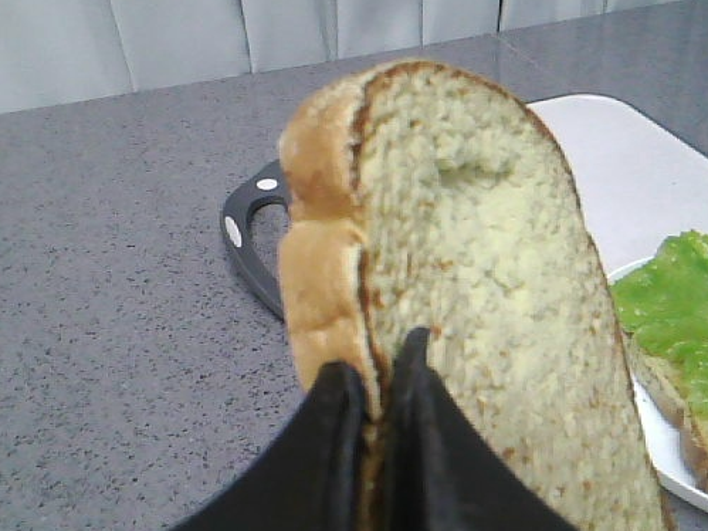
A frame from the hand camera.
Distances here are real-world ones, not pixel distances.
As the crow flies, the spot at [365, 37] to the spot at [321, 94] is 631 mm.
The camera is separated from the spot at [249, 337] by 404 mm.
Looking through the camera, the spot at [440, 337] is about 134 mm away.
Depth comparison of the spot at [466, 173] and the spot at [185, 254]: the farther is the spot at [185, 254].
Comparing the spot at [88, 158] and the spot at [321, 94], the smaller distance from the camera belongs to the spot at [321, 94].
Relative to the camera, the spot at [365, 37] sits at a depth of 731 mm.
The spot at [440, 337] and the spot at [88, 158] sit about 517 mm from each other.
